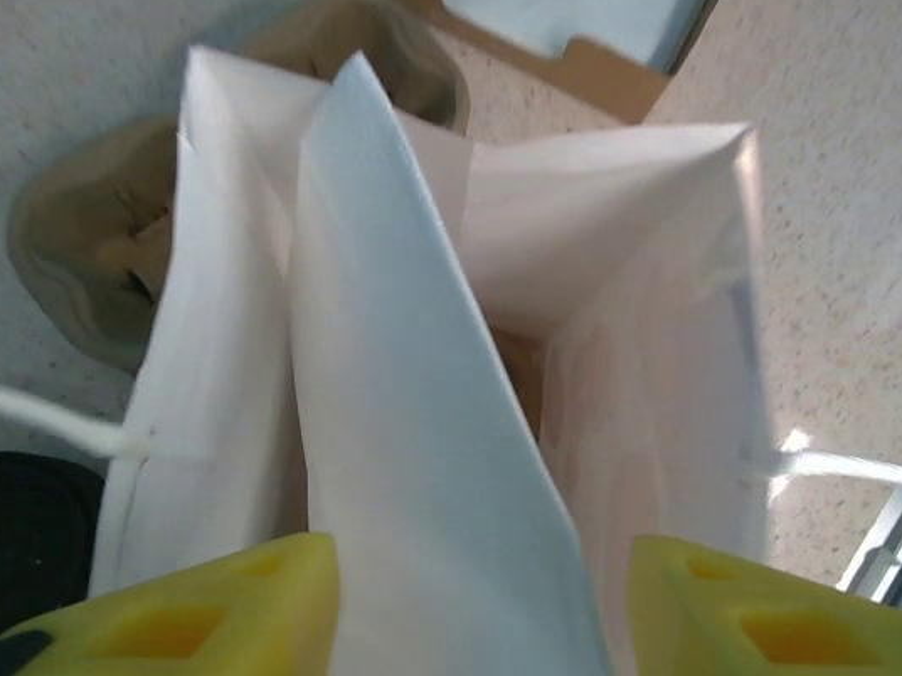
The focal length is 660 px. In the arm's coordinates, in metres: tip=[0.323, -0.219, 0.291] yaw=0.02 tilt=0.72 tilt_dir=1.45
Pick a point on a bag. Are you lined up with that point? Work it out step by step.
Bag: pixel (423, 480)
Going straight down, the gripper lands at: (474, 560)
Error right in the picture ≈ -0.009 m
Error up in the picture ≈ 0.012 m
Picture right, in the arm's axes = (cos(yaw), sin(yaw)) = (cos(0.02), sin(0.02)) = (1.000, 0.020)
Picture up, in the arm's axes = (-sin(yaw), cos(yaw)) = (-0.020, 1.000)
Move = error right · picture right + error up · picture up = -0.009 · (1.000, 0.020) + 0.012 · (-0.020, 1.000) = (-0.009, 0.012) m
New position = tip + move = (0.323, -0.219) + (-0.009, 0.012) = (0.314, -0.207) m
Length of the move = √((-0.009)² + 0.012²) = 0.015 m
Lined up (within 0.02 m)? 0.015 < 0.02, so yes
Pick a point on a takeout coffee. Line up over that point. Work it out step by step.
Takeout coffee: pixel (2, 533)
Going straight down, the gripper lands at: (474, 560)
Error right in the picture ≈ -0.196 m
Error up in the picture ≈ -0.012 m (measured in the arm's xy plane; from this camera angle, the point appears above the landing spot)
Picture right, in the arm's axes = (cos(yaw), sin(yaw)) = (cos(0.02), sin(0.02)) = (1.000, 0.020)
Picture up, in the arm's axes = (-sin(yaw), cos(yaw)) = (-0.020, 1.000)
Move = error right · picture right + error up · picture up = -0.196 · (1.000, 0.020) + (-0.012) · (-0.020, 1.000) = (-0.196, -0.016) m
New position = tip + move = (0.323, -0.219) + (-0.196, -0.016) = (0.127, -0.235) m
Length of the move = √((-0.196)² + (-0.016)²) = 0.197 m
Lined up already (within 0.02 m)? 0.197 ≥ 0.02, so no
